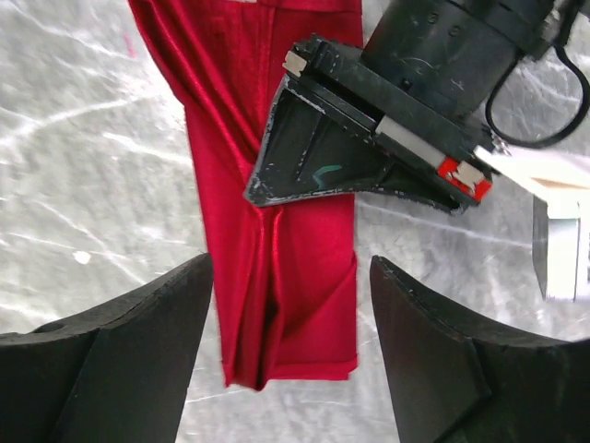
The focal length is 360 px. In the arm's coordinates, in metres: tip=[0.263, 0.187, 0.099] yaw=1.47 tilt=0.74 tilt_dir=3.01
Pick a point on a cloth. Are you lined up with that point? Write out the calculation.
Cloth: pixel (286, 258)
Where the gripper would land if lowered straight down: (290, 232)
Error right in the image ≈ -0.003 m
Error up in the image ≈ -0.017 m
Image right, in the arm's axes = (cos(yaw), sin(yaw)) = (cos(1.47), sin(1.47)) = (0.101, 0.995)
Image up, in the arm's axes = (-sin(yaw), cos(yaw)) = (-0.995, 0.101)
Move = error right · image right + error up · image up = -0.003 · (0.101, 0.995) + (-0.017) · (-0.995, 0.101) = (0.017, -0.005) m
Target = tip + move = (0.263, 0.187) + (0.017, -0.005) = (0.280, 0.182) m
Length of the move = √(0.017² + (-0.005)²) = 0.018 m
Lined up (within 0.02 m)? 0.018 < 0.02, so yes
